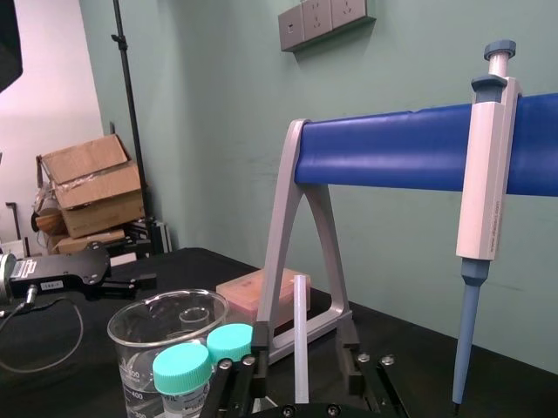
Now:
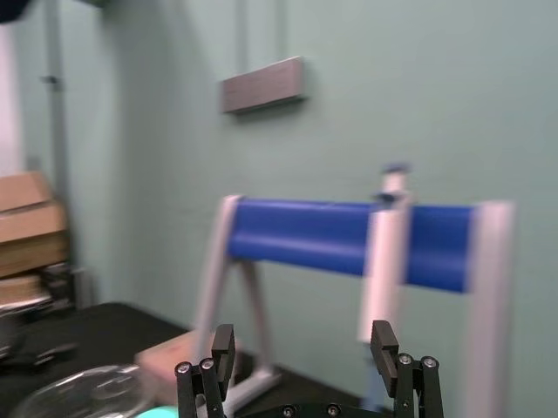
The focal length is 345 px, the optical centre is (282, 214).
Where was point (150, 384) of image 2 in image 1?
[227, 307]
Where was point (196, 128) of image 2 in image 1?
[256, 72]
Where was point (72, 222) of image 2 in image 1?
[148, 181]
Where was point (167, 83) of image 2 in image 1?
[224, 28]
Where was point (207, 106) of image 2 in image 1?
[266, 47]
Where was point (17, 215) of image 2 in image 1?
[102, 176]
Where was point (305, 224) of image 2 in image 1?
[382, 138]
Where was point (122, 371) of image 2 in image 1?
[202, 292]
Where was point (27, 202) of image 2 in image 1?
[109, 163]
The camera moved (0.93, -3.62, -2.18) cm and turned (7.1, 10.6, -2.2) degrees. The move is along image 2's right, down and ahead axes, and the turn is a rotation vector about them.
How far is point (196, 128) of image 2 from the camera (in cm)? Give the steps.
In image 1: (256, 72)
Lens distortion: small
With the camera's turn undone = (256, 72) rotated by (-7.1, -10.6, 2.2) degrees = (197, 114)
Shift in y = 114 - 128 = -14 px
Pixels from centre = 114 - 214 = -100 px
Depth = (focal length · move down - pixels from centre · move ahead) / shift = (345 · (-3.62) - (-100) · (-2.18)) / (-14) = (-1248.9 - 218) / (-14) = -1466.9 / (-14) = 104.8 cm
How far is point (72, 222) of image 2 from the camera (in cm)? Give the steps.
In image 1: (148, 181)
Lens distortion: small
With the camera's turn undone = (148, 181) rotated by (-7.1, -10.6, 2.2) degrees = (70, 216)
Shift in y = 216 - 222 = -6 px, too small to triangulate
Depth by eye ≈ 175.5 cm
